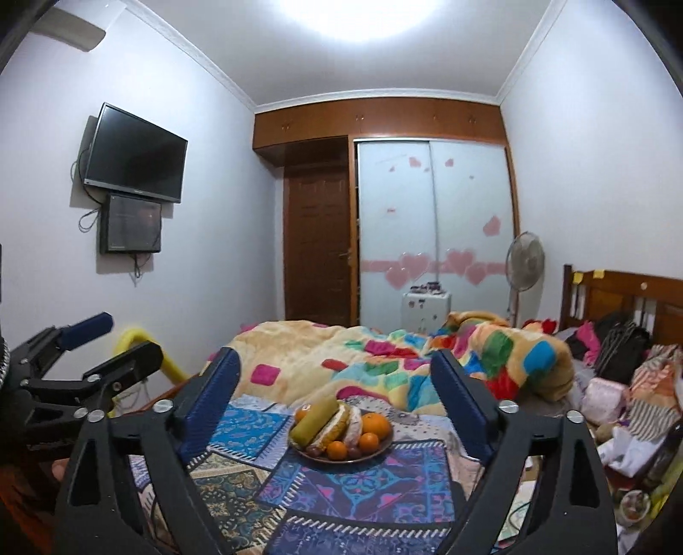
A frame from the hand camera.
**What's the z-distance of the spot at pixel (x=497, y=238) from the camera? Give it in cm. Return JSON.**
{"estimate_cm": 198}

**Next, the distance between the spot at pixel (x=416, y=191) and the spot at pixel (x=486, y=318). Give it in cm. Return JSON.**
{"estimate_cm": 143}

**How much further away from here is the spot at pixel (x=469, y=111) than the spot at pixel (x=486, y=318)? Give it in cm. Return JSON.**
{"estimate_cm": 82}

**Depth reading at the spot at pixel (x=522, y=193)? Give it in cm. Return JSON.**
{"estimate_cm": 178}

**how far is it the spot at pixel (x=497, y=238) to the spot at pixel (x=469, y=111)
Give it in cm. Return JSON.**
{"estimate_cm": 126}

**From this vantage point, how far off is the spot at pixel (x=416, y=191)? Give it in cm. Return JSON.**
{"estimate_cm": 213}

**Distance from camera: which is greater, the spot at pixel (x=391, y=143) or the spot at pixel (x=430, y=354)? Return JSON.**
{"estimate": "spot at pixel (x=391, y=143)"}

